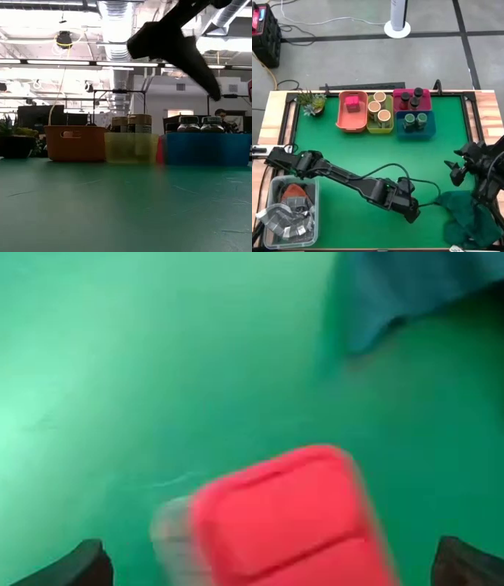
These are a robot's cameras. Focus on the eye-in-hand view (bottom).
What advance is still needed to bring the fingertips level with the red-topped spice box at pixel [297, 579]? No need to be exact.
approx. 1 cm

